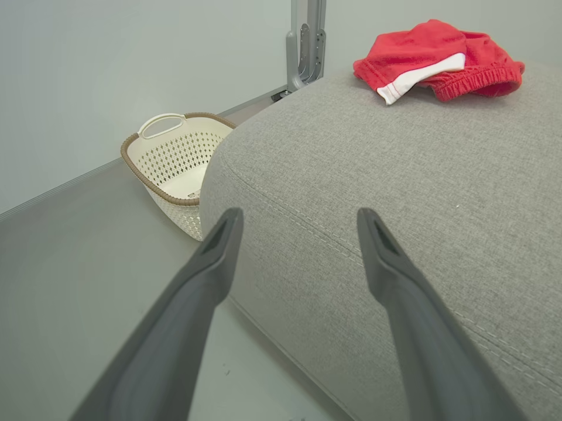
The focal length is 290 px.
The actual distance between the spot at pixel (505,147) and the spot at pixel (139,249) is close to 57.8 cm.
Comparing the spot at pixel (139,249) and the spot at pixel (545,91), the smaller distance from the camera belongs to the spot at pixel (545,91).
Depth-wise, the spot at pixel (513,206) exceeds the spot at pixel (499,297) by 2.8 cm.
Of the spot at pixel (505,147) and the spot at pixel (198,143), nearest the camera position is the spot at pixel (505,147).
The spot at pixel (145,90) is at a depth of 66.7 cm.
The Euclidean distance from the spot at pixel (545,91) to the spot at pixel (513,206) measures 21.4 cm.
